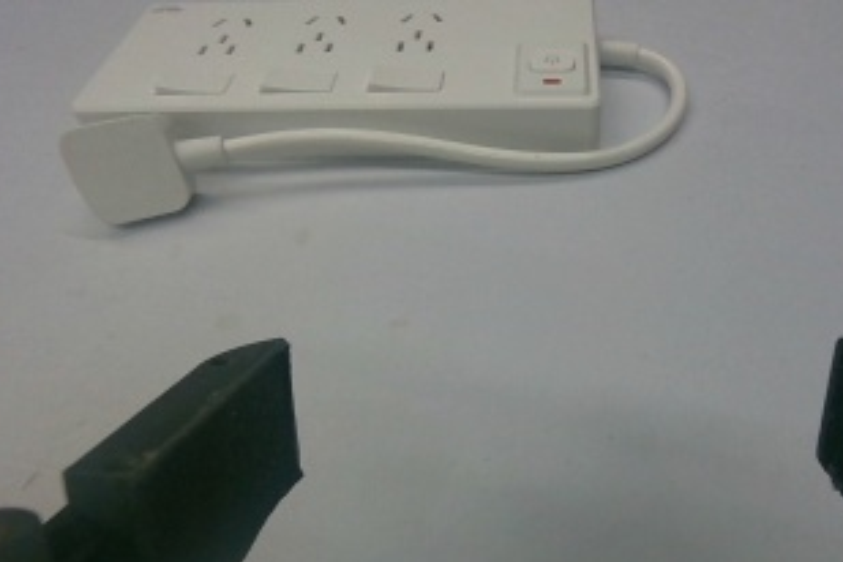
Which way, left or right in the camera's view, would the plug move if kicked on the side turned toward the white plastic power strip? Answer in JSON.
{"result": "left"}

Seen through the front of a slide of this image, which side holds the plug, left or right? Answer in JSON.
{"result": "left"}

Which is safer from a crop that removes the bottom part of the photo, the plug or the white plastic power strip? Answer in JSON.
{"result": "the white plastic power strip"}

